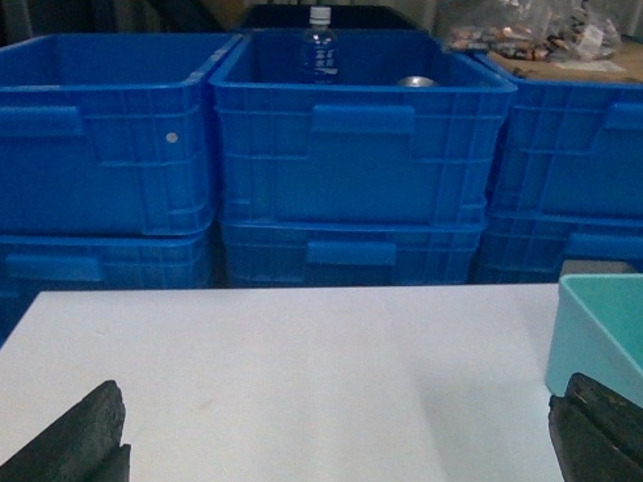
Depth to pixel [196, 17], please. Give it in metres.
1.321 metres
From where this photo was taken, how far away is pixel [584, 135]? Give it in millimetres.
617 millimetres
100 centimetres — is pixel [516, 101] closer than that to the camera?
yes
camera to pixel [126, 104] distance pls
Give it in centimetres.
49.8 centimetres
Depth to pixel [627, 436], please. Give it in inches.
3.3 inches
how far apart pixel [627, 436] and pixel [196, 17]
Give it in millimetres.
1413 millimetres
